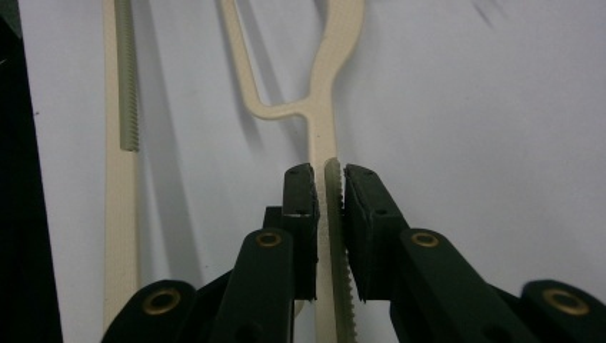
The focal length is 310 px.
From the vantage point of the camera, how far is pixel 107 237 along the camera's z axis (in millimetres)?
117

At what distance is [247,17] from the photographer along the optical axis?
0.17 m

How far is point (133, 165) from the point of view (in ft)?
0.43

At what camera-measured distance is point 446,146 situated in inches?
5.57

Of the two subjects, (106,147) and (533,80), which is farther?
(533,80)

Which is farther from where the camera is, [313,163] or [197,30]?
[197,30]

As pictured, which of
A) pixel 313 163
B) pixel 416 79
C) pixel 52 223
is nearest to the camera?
pixel 313 163

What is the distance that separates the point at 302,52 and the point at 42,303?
6.22 inches

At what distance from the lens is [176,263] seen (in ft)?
0.40

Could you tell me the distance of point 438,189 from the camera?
134 millimetres

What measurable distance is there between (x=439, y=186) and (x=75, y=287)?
15.2cm

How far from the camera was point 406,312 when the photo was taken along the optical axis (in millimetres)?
66

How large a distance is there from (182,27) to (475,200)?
0.17m

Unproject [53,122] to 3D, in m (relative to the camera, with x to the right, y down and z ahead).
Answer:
(-0.114, -0.022, 0.141)

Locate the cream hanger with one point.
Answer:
[329, 86]

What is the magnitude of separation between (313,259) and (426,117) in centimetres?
10.1

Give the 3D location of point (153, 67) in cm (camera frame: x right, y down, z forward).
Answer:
(-7.3, -5.1, 15.3)

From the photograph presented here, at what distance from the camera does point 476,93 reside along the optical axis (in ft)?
0.50
